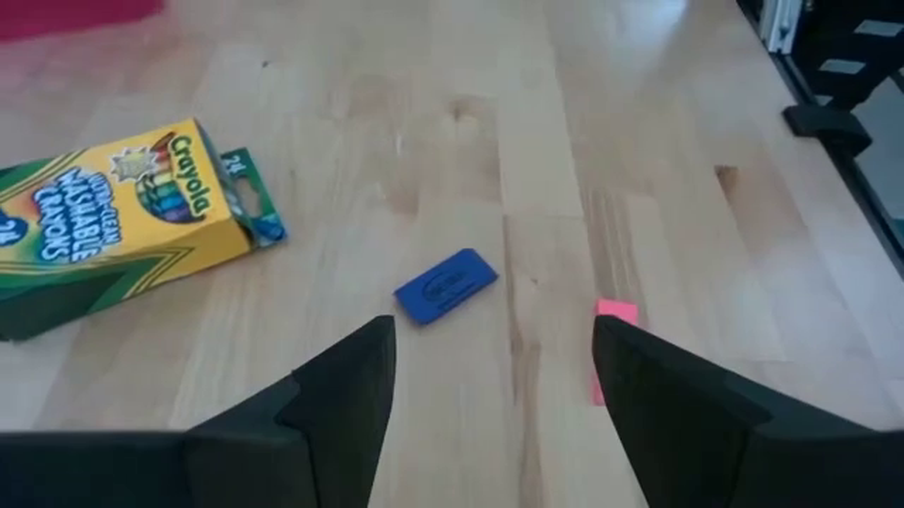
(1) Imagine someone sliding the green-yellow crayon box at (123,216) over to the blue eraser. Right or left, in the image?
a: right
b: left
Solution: a
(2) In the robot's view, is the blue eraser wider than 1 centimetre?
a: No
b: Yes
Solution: b
